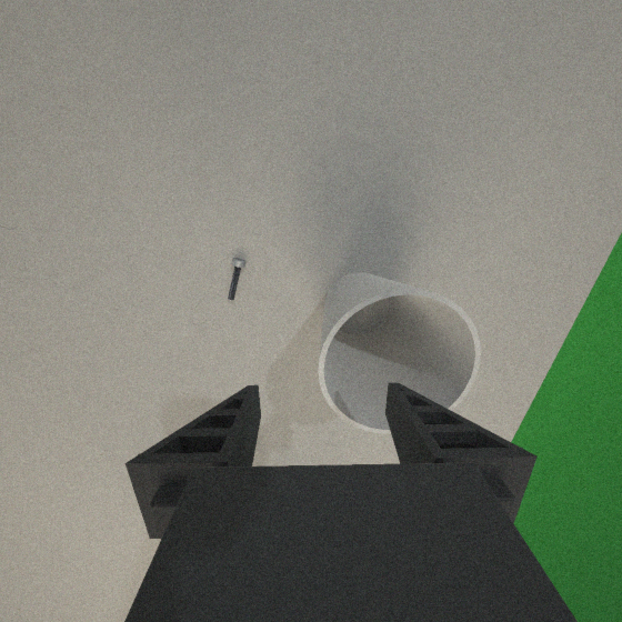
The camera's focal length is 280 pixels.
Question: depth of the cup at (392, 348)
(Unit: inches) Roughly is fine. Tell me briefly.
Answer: From the viewpoint of this photo, the cup at (392, 348) is 9 in away.

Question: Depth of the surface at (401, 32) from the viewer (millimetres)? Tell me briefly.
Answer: The surface at (401, 32) is at a depth of 197 mm.

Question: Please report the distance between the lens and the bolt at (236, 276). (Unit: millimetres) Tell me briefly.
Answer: Relative to the camera, the bolt at (236, 276) sits at a depth of 239 mm.

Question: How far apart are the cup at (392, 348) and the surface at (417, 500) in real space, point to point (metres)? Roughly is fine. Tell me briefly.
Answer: Taking depth into account, the cup at (392, 348) and the surface at (417, 500) are 0.18 m apart.

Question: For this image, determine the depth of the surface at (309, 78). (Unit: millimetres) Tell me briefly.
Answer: From the viewpoint of this photo, the surface at (309, 78) is 203 mm away.

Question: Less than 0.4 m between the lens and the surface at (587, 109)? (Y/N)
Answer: Y

